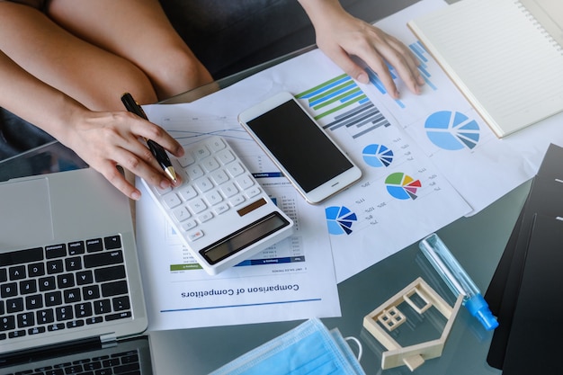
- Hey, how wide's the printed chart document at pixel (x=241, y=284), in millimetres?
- 216 millimetres, roughly.
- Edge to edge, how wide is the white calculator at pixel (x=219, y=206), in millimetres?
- 101 millimetres or so.
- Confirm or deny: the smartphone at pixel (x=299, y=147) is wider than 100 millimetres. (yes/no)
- No.
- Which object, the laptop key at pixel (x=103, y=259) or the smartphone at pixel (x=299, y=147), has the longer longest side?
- my pick is the smartphone
